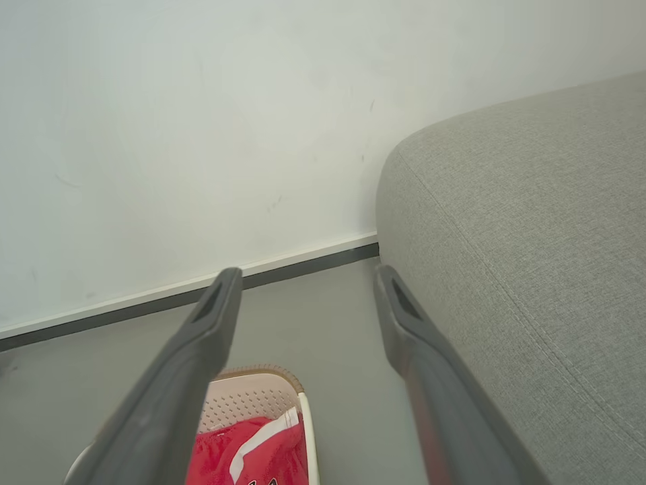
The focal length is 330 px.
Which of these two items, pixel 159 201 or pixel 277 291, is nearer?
pixel 159 201

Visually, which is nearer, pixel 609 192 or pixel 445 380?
pixel 445 380

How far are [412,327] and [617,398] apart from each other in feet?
0.667

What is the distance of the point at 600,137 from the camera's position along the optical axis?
1.121 feet

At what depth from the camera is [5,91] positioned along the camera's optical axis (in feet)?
1.737

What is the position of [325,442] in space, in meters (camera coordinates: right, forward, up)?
(0.004, 0.507, -0.324)

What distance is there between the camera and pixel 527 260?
10.98 inches

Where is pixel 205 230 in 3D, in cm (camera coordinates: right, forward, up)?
(-25.6, 71.8, 2.7)

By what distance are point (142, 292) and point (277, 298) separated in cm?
32.8

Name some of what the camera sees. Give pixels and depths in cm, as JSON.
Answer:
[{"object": "clothing", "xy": [265, 455], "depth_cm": 39.7}, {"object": "basket", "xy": [249, 400], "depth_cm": 50.3}]

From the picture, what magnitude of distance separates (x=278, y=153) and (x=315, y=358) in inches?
15.97

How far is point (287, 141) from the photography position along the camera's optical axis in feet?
2.105

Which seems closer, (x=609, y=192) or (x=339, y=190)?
(x=609, y=192)

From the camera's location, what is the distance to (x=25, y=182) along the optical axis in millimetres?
610

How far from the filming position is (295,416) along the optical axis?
423 mm

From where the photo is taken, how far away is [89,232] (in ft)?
2.234

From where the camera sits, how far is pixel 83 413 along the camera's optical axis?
0.629 metres

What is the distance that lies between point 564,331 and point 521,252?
0.079 m
